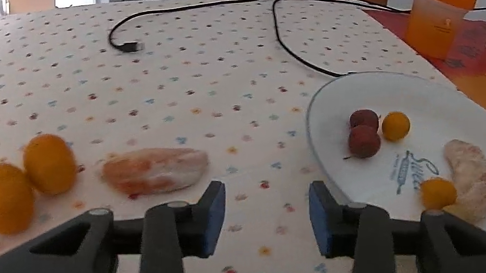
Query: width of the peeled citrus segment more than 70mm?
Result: no
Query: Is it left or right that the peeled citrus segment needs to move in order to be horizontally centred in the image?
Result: right
